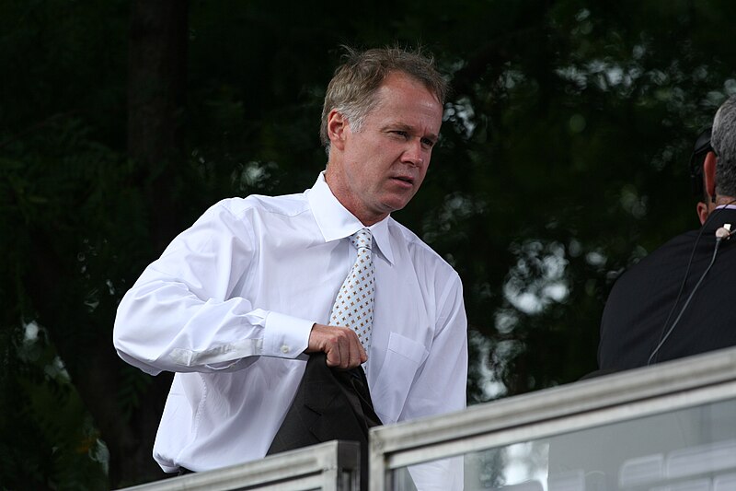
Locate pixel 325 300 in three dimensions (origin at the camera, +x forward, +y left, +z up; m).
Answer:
(7.09, 0.10, -0.13)

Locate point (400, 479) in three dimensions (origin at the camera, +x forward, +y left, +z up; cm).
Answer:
(492, -5, -38)

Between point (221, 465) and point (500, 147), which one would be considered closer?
point (221, 465)

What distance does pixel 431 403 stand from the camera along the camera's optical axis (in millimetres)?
7316

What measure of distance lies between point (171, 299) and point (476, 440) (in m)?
1.91

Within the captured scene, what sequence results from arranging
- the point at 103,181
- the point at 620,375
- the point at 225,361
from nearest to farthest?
the point at 620,375
the point at 225,361
the point at 103,181

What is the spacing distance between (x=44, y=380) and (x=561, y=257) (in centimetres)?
282

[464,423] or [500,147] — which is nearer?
[464,423]

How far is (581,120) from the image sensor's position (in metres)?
15.9

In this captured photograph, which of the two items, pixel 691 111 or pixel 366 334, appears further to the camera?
pixel 691 111

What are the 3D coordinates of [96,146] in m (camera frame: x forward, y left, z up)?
(14.84, 1.35, 0.49)

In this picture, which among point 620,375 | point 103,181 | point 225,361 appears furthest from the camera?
point 103,181

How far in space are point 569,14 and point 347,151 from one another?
8345mm

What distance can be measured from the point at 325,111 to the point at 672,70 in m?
8.18

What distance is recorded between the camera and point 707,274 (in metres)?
6.30

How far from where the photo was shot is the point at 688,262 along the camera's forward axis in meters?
6.43

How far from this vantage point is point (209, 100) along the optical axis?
15.5 metres

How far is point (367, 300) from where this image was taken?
7105 millimetres

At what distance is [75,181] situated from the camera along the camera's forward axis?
1454 centimetres

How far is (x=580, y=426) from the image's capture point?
4.55 metres

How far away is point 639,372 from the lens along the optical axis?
4.42 metres

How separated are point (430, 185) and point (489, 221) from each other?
75 centimetres

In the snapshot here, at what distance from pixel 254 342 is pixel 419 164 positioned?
990mm
